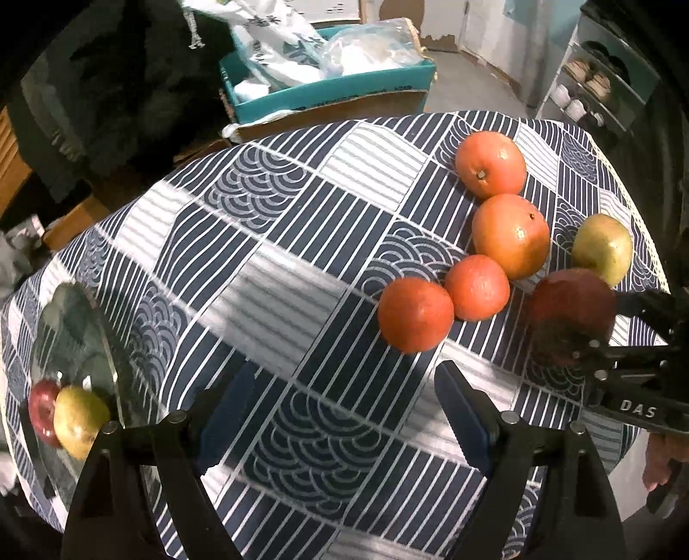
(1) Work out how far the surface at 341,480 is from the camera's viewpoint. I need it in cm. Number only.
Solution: 13.3
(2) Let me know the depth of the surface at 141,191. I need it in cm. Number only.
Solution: 54.4
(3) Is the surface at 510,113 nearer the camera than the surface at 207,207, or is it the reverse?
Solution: surface at 207,207
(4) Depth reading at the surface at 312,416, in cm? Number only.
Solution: 14.8
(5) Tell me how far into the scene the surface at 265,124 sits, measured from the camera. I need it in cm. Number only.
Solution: 32.4
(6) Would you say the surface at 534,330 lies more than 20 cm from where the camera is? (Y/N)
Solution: N.
